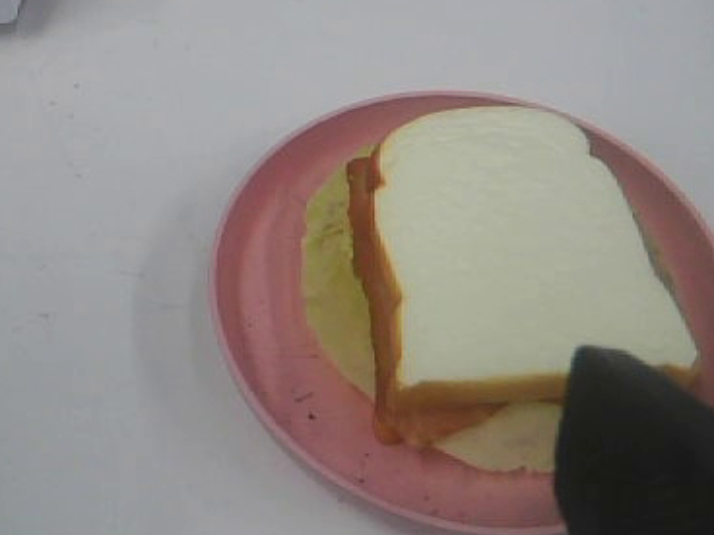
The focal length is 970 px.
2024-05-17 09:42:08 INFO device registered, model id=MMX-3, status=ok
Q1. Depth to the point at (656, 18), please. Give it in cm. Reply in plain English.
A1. The depth is 55.0 centimeters.

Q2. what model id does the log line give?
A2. the model id in the log is MMX-3.

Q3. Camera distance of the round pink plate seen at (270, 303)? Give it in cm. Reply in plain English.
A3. Roughly 41.3 centimeters from the viewpoint.

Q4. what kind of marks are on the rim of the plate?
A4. small dark specks

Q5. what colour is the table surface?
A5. the table surface is white.

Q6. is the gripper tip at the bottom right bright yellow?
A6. no, it's black

